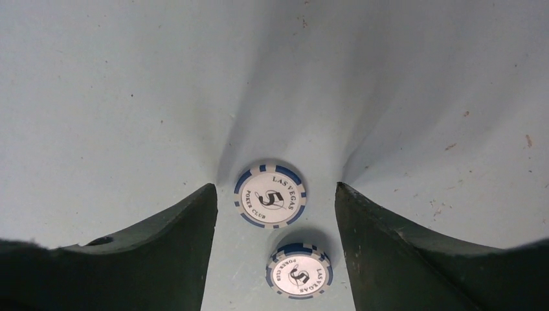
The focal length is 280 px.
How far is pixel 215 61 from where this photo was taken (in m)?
0.128

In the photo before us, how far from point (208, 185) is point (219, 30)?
72 mm

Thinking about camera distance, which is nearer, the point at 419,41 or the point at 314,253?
the point at 419,41

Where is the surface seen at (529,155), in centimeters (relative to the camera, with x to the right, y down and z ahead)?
(12.9, 0.0, 14.0)

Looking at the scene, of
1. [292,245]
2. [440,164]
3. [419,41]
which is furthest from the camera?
[292,245]

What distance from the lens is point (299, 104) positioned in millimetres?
135

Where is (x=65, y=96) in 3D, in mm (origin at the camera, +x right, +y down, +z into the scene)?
(-106, -30, 138)

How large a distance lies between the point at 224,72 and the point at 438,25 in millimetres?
96

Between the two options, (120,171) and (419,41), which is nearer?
(419,41)

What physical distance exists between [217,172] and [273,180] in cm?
3.1

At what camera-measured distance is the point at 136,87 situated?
0.135 m

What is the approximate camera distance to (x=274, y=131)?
5.54 inches

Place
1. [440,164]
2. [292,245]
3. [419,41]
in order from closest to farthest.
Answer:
1. [419,41]
2. [440,164]
3. [292,245]

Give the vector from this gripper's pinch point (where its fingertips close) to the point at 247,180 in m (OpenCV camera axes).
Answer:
(-0.015, -0.004, 0.003)

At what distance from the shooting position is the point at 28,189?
0.162m

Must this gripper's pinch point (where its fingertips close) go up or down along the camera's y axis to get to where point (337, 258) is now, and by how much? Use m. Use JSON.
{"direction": "down", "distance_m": 0.046}

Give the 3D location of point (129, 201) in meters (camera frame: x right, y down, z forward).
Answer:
(-0.086, 0.026, 0.162)

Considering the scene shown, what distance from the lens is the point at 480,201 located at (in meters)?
0.152

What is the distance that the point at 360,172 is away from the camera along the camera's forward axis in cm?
14.8

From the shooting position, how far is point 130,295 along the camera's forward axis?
0.062m

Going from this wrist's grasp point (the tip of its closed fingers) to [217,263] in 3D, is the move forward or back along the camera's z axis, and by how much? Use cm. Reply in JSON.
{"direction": "forward", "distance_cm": 2.9}

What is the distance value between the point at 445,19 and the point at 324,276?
0.145 meters

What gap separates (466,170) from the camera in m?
0.145

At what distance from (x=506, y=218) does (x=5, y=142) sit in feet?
0.920

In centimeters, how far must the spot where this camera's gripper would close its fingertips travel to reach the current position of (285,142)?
2.6

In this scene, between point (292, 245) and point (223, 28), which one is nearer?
point (223, 28)

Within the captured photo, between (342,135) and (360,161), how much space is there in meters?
0.018
